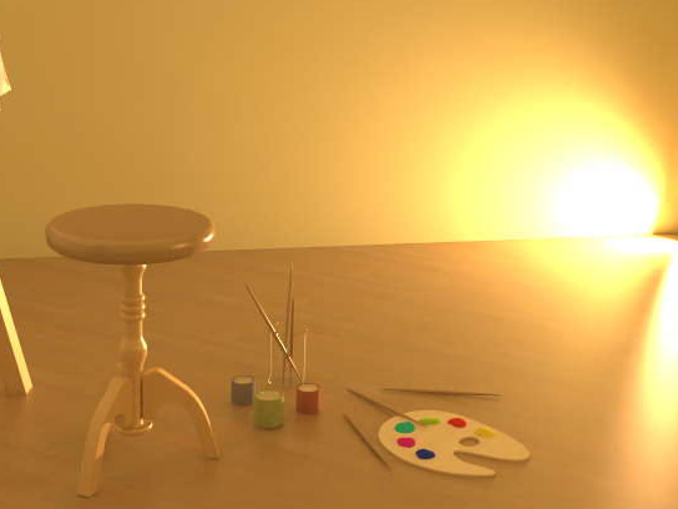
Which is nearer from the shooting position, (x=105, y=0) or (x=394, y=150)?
(x=105, y=0)

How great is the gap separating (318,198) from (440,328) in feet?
3.31

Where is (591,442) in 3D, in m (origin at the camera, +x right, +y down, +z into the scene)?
(0.62, 0.46, 2.68)

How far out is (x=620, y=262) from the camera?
4232mm

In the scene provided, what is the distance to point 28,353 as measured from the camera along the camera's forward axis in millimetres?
3164

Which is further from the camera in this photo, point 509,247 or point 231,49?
point 509,247

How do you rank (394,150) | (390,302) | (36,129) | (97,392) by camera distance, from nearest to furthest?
(97,392)
(390,302)
(36,129)
(394,150)

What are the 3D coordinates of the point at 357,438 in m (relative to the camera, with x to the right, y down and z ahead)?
(0.05, 0.44, 2.68)

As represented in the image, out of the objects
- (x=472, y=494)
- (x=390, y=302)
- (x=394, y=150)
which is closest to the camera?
(x=472, y=494)

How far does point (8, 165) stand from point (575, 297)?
6.61 ft

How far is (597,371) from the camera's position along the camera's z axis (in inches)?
123

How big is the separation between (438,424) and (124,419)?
0.76 metres

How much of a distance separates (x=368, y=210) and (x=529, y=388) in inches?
58.5

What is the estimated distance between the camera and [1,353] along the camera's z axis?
2.85 meters

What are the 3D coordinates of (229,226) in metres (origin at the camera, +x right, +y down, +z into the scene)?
(-0.40, -0.11, 4.20)

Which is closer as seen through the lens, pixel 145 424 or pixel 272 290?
pixel 145 424

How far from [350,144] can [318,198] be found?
0.24 metres

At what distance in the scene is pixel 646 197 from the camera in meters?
4.62

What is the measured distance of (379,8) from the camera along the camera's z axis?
13.5 feet

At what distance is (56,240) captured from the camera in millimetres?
2298

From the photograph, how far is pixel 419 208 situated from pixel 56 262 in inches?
53.9

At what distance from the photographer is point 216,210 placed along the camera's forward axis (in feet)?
13.7

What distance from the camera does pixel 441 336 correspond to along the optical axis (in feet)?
11.1
